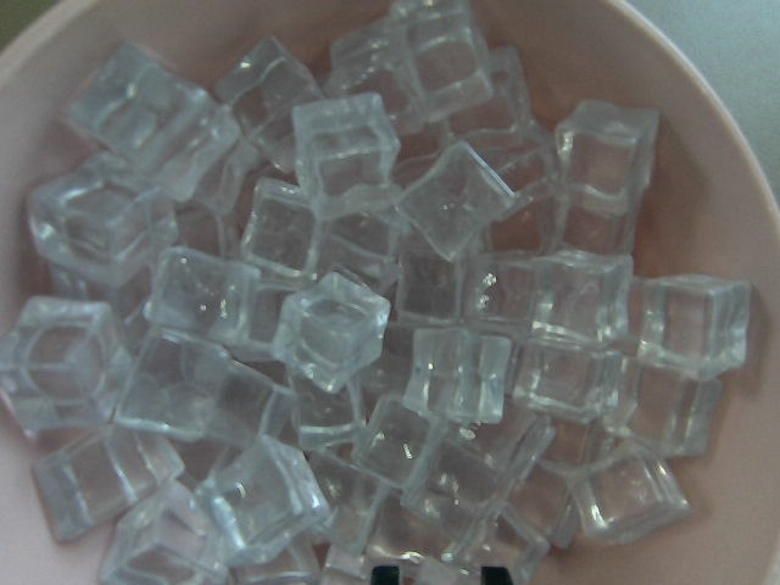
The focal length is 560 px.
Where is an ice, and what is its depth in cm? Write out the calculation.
Pixel: (90, 480)
Edge pixels: (83, 438), (124, 510)
Apparent size = sqrt((124 - 83)^2 + (510 - 438)^2) = 83 px
True size ≈ 2.0 cm
Distance from the camera = focal length * true size / apparent size = 560 * 2.0 / 83 = 13.5 cm
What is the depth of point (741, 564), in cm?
14.7
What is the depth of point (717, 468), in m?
0.159
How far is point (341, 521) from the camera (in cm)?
16.5
